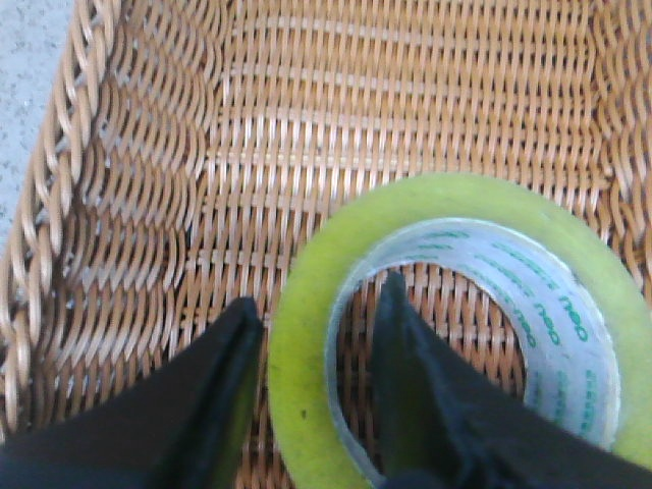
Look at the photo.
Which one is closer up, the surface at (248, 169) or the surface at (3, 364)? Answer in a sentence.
Between the surface at (248, 169) and the surface at (3, 364), the one closer to the camera is the surface at (3, 364).
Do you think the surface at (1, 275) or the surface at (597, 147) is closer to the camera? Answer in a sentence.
Comparing how far the surface at (1, 275) and the surface at (597, 147) are from the camera, the nearer is the surface at (1, 275).
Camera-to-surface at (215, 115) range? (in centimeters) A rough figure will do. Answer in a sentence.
In camera coordinates, the surface at (215, 115) has a depth of 22 centimetres.
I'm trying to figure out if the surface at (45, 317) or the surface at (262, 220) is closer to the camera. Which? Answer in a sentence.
From the camera's viewpoint, the closer of the surface at (45, 317) and the surface at (262, 220) is the surface at (45, 317).
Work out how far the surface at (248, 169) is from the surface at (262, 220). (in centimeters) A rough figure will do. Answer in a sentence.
The real-world distance between the surface at (248, 169) and the surface at (262, 220) is approximately 2 centimetres.
